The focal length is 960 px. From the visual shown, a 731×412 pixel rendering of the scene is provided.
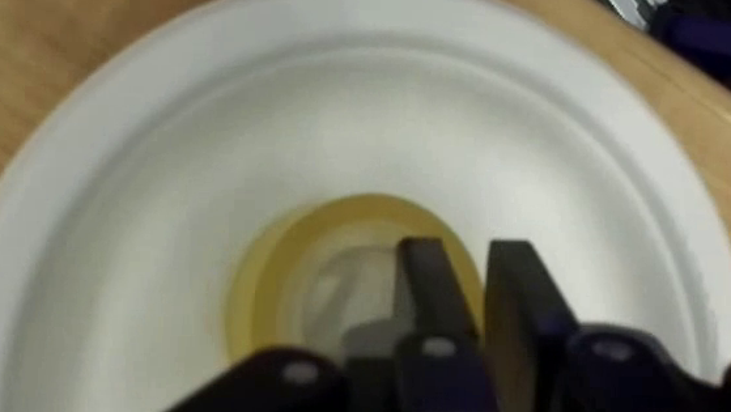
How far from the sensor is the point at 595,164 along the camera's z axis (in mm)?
184

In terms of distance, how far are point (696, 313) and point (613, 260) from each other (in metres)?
0.02

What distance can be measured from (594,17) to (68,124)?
119 millimetres

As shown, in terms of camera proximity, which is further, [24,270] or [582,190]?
[582,190]

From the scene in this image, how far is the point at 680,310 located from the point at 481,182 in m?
0.05

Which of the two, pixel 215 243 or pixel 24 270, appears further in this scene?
pixel 215 243

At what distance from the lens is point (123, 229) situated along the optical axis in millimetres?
160

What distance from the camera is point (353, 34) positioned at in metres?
0.17

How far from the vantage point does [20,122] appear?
0.17 meters

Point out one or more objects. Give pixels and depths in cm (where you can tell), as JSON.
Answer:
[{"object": "yellow ring", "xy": [270, 292]}, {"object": "white plate", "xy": [88, 331], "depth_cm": 15.9}]

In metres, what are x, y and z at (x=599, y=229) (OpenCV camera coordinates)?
(0.045, 0.004, 0.189)

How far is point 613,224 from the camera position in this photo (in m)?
0.19

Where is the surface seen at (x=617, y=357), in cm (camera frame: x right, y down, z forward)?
(3.3, 2.0, 12.7)

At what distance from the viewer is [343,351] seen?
0.578 feet

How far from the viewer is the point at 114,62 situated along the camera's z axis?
0.16m

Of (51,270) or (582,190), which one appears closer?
(51,270)

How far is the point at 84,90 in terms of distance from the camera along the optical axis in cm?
15.4
